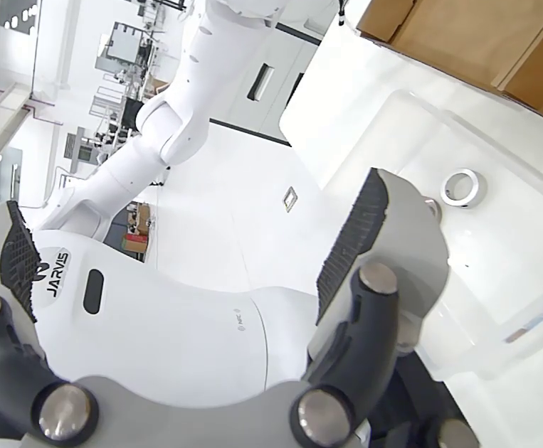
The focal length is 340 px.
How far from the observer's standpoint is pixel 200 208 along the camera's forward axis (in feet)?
12.70

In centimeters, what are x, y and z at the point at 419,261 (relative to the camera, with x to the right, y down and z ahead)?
(3.3, 0.8, 8.7)

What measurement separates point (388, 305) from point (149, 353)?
0.41 meters

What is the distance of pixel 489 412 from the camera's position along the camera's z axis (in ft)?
1.37

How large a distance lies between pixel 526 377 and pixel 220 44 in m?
0.50

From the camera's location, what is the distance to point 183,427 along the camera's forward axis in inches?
2.37

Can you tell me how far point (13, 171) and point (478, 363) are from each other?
6.59 metres

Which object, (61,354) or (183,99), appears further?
(183,99)

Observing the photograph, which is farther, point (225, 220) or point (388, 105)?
point (225, 220)

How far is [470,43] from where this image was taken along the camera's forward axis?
1.632 ft

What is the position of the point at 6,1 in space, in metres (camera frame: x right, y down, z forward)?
(-3.936, -3.315, 4.033)

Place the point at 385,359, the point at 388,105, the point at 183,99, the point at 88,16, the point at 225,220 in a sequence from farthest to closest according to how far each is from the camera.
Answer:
the point at 88,16 → the point at 225,220 → the point at 388,105 → the point at 183,99 → the point at 385,359

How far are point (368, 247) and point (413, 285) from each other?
0.01 meters

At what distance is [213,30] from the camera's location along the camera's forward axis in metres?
0.41

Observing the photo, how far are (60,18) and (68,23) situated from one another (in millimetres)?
138

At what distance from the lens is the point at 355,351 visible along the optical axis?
7.0 cm

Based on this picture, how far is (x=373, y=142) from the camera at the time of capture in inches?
25.18

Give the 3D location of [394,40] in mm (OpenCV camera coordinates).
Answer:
(219, -327, 621)

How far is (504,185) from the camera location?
44.2 centimetres

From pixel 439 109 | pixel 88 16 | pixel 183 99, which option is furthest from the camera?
pixel 88 16

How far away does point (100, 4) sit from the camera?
4.28m

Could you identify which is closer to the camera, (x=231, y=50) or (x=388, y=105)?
(x=231, y=50)

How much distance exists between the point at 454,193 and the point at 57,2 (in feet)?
19.42
